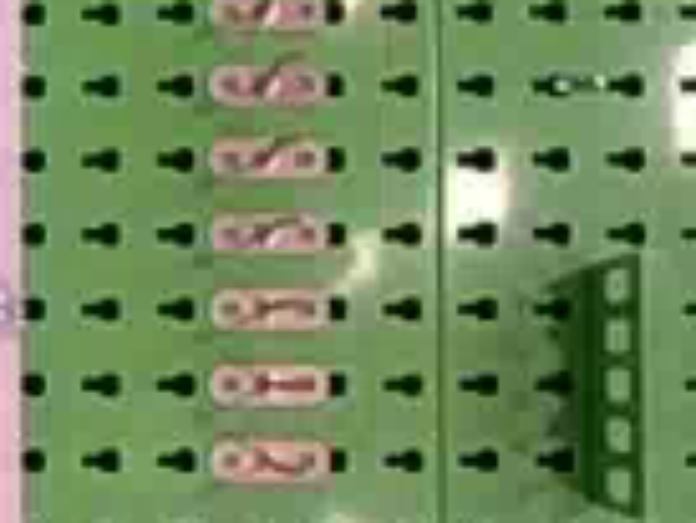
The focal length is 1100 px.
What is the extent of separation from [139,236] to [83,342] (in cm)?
8.0

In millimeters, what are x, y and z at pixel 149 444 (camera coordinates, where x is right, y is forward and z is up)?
(-129, 709, -120)

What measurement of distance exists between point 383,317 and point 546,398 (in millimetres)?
119

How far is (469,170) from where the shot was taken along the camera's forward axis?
31.35 inches

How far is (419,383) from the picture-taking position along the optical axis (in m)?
0.776

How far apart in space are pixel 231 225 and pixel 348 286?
0.087 m

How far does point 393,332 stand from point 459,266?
62mm

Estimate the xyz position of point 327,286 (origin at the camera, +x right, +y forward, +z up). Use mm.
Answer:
(-16, 743, -17)

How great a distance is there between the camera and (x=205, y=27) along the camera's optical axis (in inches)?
29.28

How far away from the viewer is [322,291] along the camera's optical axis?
0.742 meters

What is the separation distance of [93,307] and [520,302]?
282mm

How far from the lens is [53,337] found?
27.65 inches

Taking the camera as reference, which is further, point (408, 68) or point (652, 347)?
point (408, 68)

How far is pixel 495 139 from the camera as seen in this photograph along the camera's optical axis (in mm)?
778

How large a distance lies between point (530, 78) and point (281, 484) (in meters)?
0.316

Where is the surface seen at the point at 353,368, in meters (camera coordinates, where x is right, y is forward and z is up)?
(0.000, 0.742, -0.071)

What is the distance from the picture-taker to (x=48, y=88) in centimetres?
72.1

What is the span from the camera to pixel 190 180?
731 mm

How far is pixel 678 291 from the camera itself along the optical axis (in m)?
0.791

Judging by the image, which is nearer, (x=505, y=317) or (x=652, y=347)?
(x=652, y=347)

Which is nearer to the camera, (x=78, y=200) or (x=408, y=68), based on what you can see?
(x=78, y=200)
